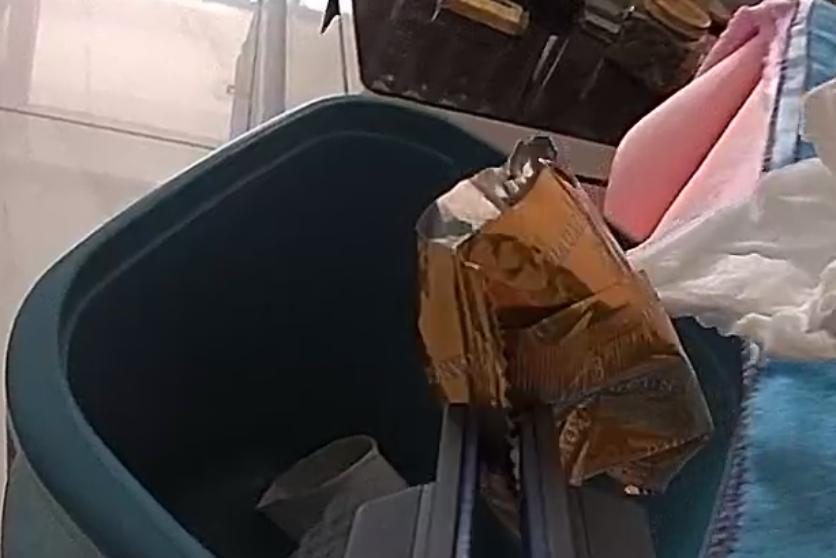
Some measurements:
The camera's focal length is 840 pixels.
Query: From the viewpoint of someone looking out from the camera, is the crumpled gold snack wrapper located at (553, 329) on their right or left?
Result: right
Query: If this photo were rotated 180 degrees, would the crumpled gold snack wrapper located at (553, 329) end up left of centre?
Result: yes
